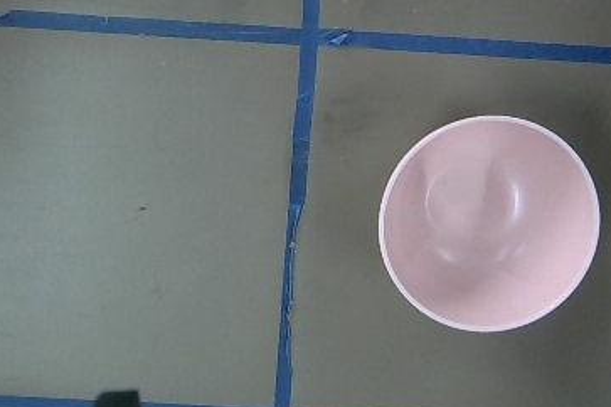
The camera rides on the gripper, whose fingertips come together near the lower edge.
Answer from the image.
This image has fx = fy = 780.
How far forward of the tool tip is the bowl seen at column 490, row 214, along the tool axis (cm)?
31.2cm.
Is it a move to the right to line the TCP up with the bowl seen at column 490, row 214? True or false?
True.
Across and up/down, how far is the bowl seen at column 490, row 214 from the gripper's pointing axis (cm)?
Right by 9.0cm, down by 2.9cm.
